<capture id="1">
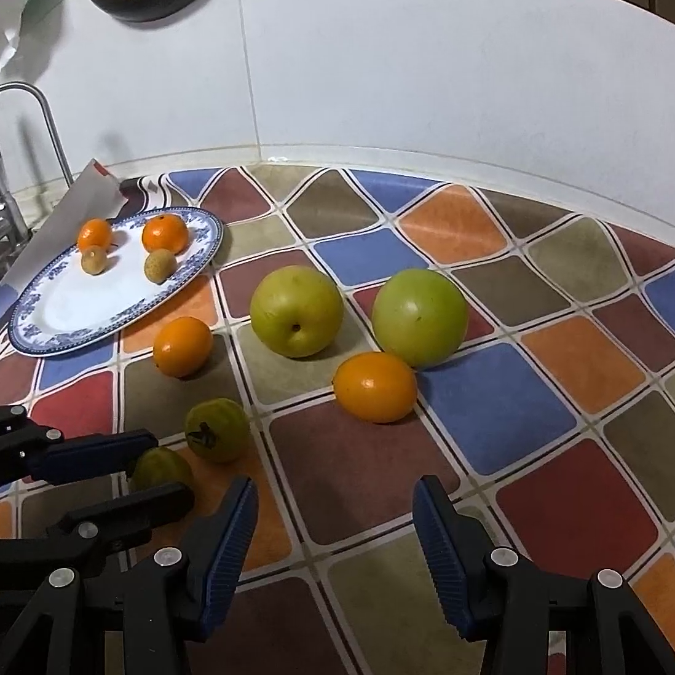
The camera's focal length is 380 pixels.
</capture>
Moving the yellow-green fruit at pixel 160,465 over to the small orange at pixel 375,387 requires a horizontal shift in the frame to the right.
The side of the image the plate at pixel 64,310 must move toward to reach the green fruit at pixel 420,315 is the right.
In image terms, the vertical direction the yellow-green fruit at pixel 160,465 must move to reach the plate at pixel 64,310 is up.
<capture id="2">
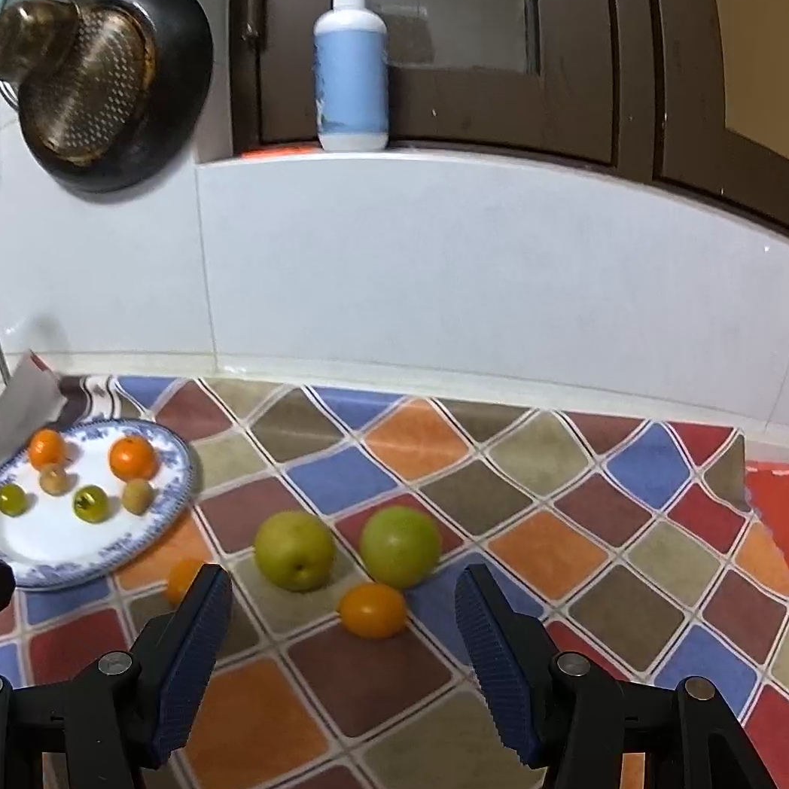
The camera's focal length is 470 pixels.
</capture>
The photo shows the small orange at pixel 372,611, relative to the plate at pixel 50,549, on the right.
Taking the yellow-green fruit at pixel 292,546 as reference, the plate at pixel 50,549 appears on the left side in the photo.
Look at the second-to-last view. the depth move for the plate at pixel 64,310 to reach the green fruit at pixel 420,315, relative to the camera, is closer
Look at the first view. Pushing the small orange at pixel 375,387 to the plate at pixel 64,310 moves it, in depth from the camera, farther
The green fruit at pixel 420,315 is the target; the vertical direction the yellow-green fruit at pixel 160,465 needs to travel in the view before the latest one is up.
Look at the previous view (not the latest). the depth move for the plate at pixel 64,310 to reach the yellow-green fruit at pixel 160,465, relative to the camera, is closer
